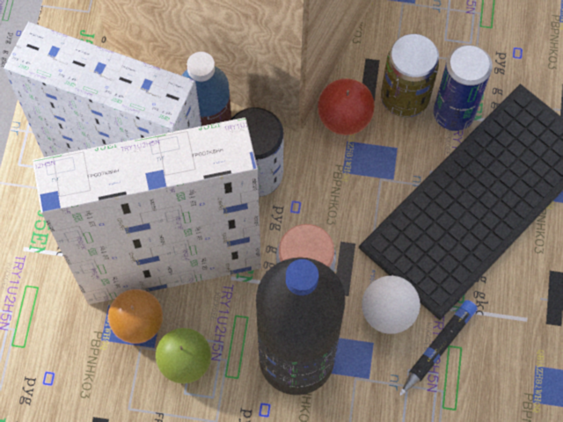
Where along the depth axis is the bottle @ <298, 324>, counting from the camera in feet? 3.7
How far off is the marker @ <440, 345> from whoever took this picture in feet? 4.5
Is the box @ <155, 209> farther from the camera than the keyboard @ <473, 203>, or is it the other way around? keyboard
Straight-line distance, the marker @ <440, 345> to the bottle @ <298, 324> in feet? 1.0
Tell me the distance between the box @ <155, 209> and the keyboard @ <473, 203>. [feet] 1.5
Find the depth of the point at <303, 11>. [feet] 4.0
